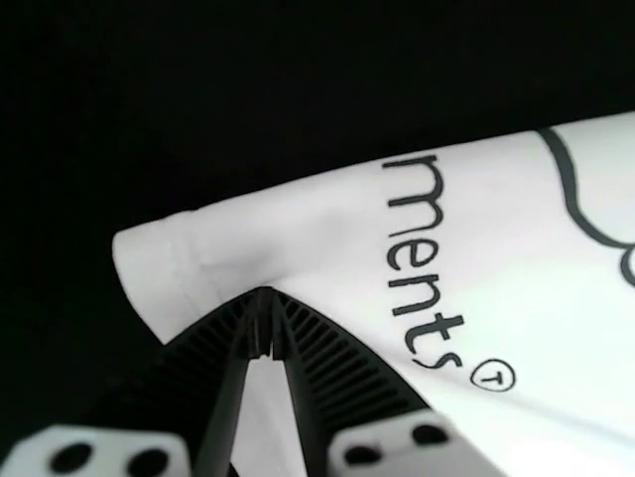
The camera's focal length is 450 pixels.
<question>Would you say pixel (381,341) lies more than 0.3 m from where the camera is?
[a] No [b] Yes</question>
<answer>a</answer>
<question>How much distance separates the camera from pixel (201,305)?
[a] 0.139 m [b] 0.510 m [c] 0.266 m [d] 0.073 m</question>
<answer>a</answer>
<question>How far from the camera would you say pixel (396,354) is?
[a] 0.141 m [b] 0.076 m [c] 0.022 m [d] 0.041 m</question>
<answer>a</answer>
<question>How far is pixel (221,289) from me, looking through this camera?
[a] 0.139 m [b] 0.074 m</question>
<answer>a</answer>
